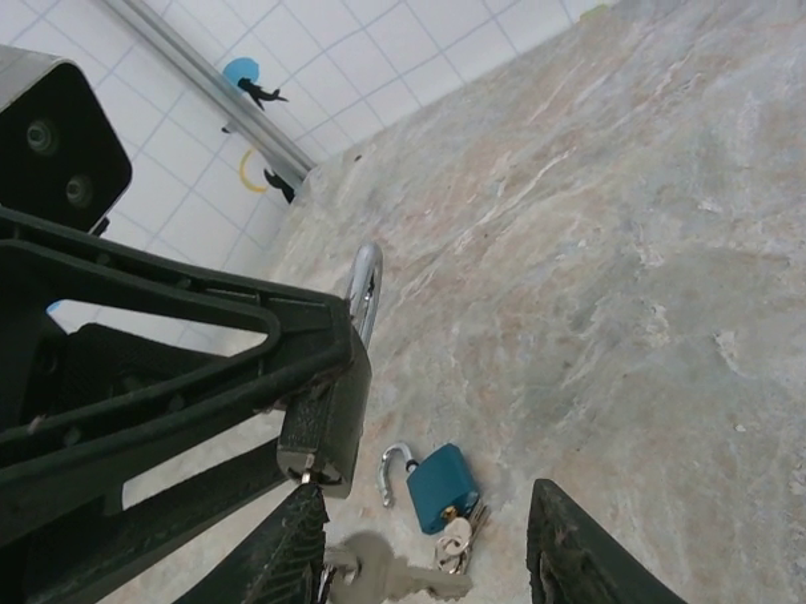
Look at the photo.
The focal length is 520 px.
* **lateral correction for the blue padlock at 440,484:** right
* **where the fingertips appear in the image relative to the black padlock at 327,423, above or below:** below
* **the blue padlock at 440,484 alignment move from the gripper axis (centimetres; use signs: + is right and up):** (1.0, -12.9)
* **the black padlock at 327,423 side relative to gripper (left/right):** left
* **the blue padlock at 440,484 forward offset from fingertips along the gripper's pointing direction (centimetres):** 14.2
